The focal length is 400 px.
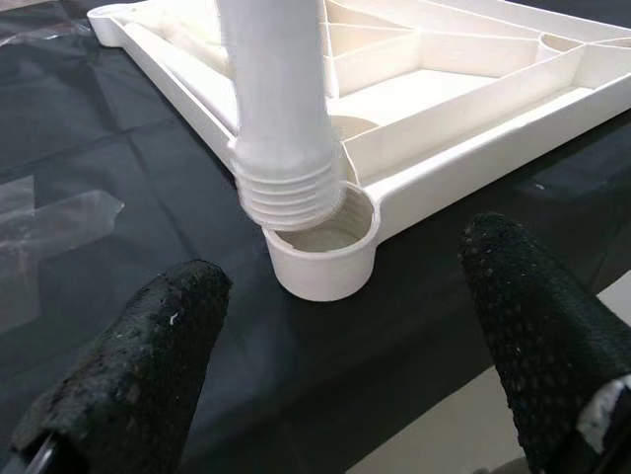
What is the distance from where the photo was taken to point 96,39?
1.576 ft

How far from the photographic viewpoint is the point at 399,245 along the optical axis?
0.700 ft

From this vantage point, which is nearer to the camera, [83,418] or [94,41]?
[83,418]

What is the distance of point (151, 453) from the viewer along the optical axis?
0.062 meters

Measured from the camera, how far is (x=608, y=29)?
28.0cm

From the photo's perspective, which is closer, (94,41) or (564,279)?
(564,279)

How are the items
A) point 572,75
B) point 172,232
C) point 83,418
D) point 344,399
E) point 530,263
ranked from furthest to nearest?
point 572,75 → point 172,232 → point 344,399 → point 530,263 → point 83,418

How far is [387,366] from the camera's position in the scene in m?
0.184

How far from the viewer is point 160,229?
227 millimetres

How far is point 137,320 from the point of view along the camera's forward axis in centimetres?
6.8

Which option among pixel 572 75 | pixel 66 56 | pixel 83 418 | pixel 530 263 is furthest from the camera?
pixel 66 56

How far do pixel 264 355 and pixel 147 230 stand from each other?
0.337 ft

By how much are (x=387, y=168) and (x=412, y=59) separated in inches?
5.84

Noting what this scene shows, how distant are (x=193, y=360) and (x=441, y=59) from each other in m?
0.337

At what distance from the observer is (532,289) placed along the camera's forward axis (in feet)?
0.233

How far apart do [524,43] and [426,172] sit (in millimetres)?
190

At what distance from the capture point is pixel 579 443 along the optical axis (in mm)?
59

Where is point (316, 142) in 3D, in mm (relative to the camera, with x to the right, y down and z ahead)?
(-1, -31, 134)

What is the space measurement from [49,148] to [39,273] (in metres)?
0.139

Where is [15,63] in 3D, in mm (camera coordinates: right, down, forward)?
(-336, -188, 436)

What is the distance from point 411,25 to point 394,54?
5.5cm

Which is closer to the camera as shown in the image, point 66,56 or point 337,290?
point 337,290

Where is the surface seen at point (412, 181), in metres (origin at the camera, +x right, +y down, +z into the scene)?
(0.043, -0.025, 0.186)
